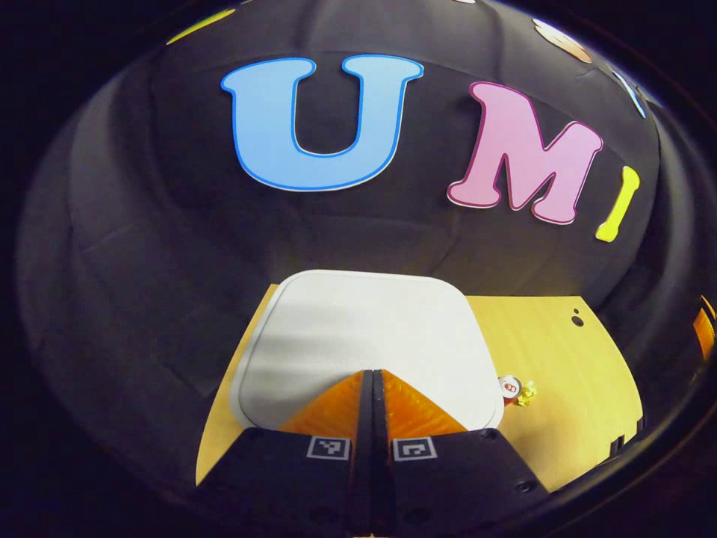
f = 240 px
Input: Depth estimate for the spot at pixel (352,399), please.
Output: 10.6 centimetres or so.
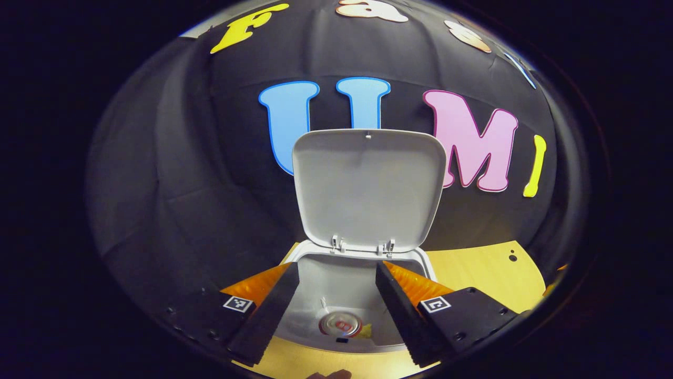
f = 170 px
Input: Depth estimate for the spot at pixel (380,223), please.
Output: 24.2 centimetres or so.
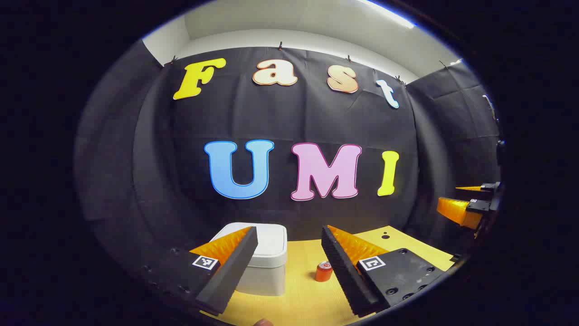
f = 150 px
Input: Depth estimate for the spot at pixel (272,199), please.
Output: 68.3 centimetres or so.
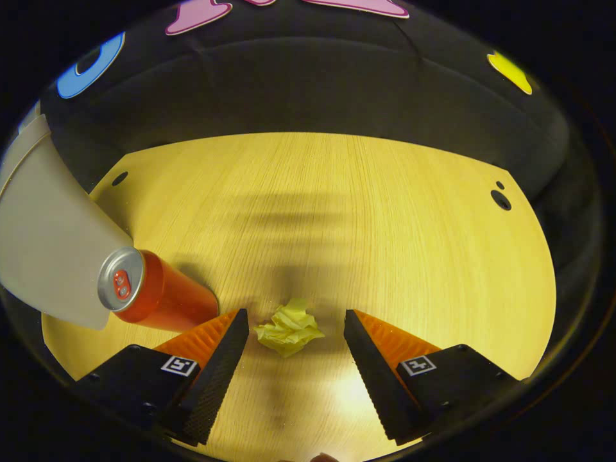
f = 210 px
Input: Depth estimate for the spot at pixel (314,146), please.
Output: 33.4 centimetres or so.
